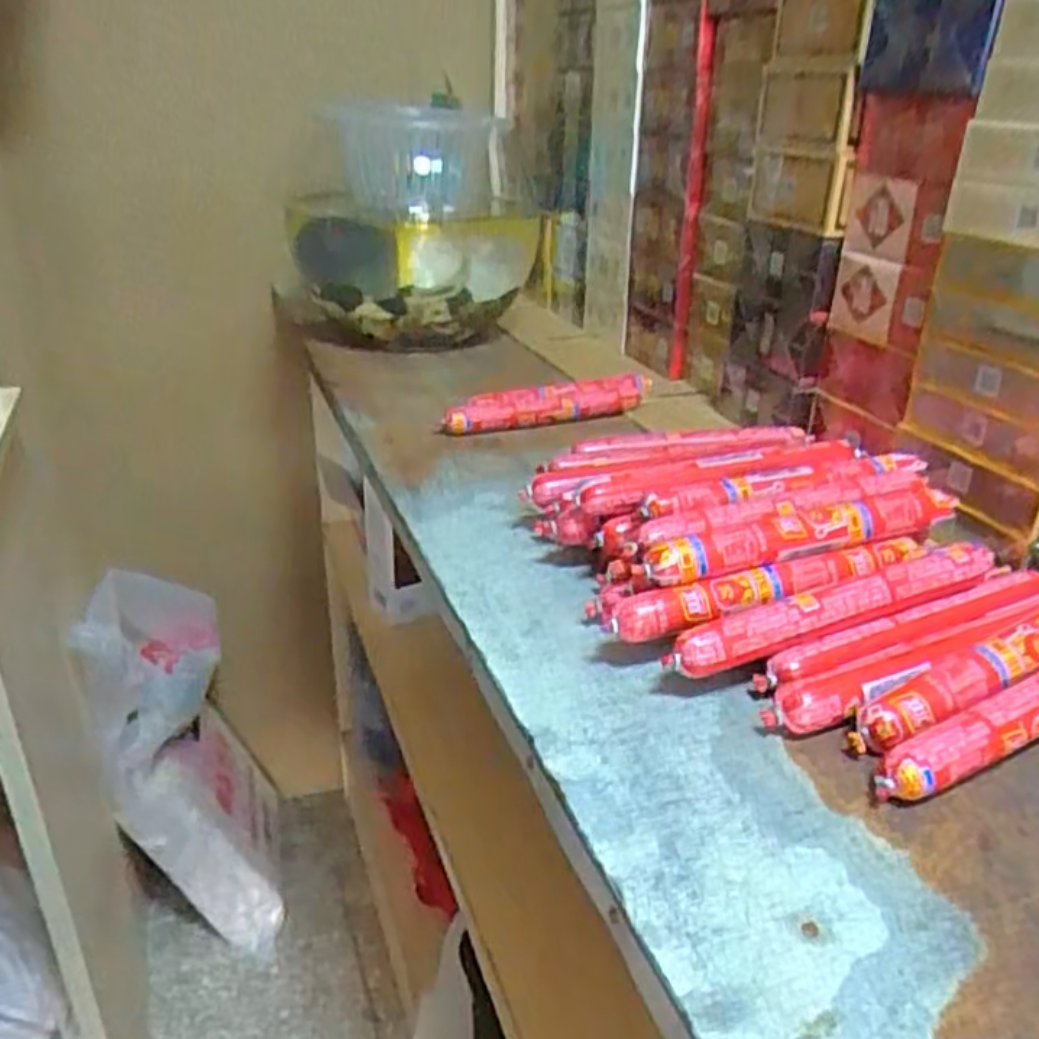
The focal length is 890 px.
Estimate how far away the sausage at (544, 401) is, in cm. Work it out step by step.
Opposite edges: (442, 419), (647, 393)
Real size ≈ 15.6 cm
Size in pixels = √((647 - 442)² + (419 - 393)²) = 207 px
Distance = focal length × real size / size in pixels = 890 × 15.6 / 207 = 67.1 cm
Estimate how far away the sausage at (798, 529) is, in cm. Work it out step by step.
Opposite edges: (642, 570), (957, 501)
Real size ≈ 14.5 cm
Size in pixels = √((957 - 642)² + (570 - 501)²) = 322 px
Distance = focal length × real size / size in pixels = 890 × 14.5 / 322 = 40.1 cm
